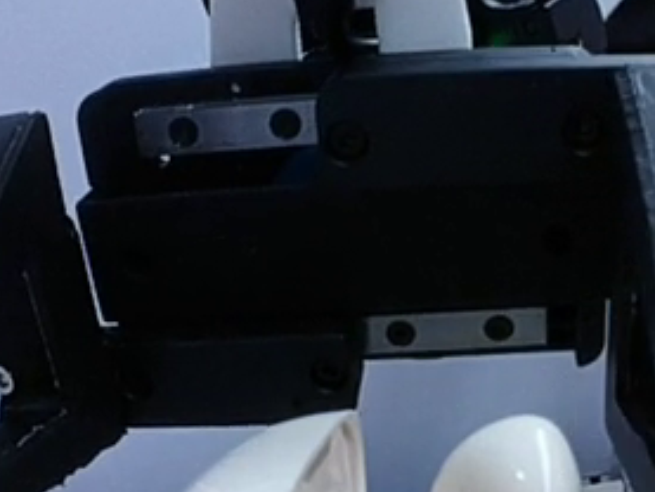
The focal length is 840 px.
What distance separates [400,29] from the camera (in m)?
0.15

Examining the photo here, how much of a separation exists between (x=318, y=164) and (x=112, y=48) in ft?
2.26

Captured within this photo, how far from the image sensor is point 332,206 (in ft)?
0.48

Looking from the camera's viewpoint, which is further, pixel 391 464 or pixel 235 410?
pixel 391 464

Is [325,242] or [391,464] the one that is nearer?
[325,242]

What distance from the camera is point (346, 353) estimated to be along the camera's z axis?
5.97 inches

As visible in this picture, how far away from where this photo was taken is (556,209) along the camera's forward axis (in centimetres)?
14.2

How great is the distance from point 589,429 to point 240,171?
0.67m

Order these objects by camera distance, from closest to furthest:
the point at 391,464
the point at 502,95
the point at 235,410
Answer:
the point at 502,95 → the point at 235,410 → the point at 391,464

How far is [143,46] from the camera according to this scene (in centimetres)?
77.2

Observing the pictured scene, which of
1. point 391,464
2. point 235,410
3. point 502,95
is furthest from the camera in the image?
point 391,464

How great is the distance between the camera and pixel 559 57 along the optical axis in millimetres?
139

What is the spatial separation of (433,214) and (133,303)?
0.196 ft

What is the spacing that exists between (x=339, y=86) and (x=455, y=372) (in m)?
0.65

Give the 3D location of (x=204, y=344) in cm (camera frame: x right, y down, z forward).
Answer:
(-2.3, 1.8, 15.5)

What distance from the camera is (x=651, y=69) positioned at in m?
0.12

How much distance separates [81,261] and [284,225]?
0.04 meters

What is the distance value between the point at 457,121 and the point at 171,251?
0.187 ft

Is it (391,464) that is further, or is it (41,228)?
(391,464)

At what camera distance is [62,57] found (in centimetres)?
79.2

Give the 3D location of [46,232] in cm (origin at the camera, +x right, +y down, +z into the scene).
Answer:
(-4.8, -0.2, 13.8)

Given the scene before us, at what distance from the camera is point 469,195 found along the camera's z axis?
14.2 cm

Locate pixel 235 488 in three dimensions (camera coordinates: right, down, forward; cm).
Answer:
(-1.0, 2.4, 8.2)
